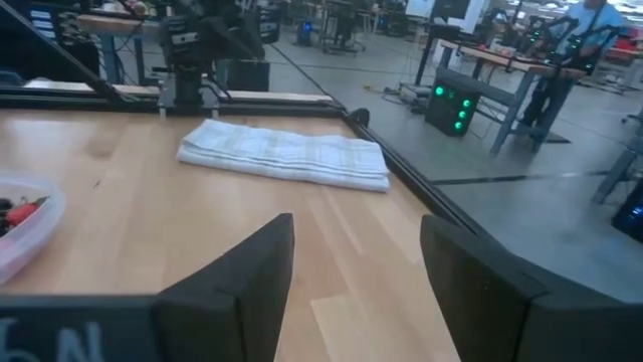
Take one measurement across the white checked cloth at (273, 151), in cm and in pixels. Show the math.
True size ≈ 35.0 cm
Edges: (182, 139), (386, 167)
Size in pixels = √((386 − 182)² + (167 − 139)²) = 206 px
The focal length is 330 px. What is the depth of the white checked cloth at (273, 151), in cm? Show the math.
Depth = focal length × true size ÷ size in pixels = 330 × 35.0 ÷ 206 = 56.1 cm
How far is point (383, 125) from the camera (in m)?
3.359
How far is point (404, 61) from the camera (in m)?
4.726
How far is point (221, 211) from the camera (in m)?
0.434
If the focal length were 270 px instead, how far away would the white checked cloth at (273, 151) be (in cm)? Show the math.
Depth = focal length × true size ÷ size in pixels = 270 × 35.0 ÷ 206 = 45.9 cm
